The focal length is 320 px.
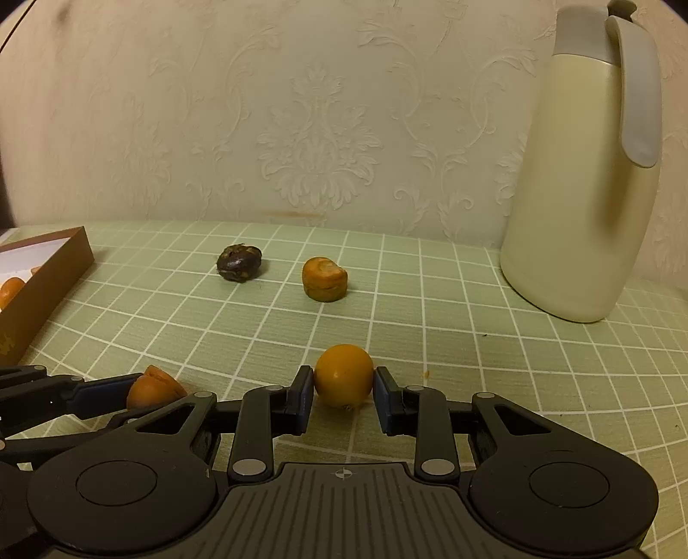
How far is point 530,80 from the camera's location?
237 mm

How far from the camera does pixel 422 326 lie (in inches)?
8.92

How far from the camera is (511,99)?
0.837ft

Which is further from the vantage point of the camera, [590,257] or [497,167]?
[497,167]

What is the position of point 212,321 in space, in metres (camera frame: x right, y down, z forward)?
(-0.098, 0.019, 0.224)

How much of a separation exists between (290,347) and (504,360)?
0.480 feet

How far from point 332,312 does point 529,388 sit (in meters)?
0.150

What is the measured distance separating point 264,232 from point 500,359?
0.264m

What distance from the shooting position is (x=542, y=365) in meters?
0.194

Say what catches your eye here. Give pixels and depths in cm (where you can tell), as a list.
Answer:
- box [51,267]
- round yellow-orange fruit [344,374]: 13.7 cm

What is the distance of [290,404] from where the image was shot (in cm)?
10.0

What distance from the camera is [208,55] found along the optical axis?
0.879 ft

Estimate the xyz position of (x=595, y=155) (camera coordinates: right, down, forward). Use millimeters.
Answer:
(174, -98, 157)

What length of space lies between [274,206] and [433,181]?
18.9 centimetres

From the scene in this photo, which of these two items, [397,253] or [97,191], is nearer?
[397,253]

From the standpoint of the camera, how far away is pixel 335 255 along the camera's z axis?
0.998 feet

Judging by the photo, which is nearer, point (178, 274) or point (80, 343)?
point (80, 343)

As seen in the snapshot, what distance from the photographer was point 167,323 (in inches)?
8.68
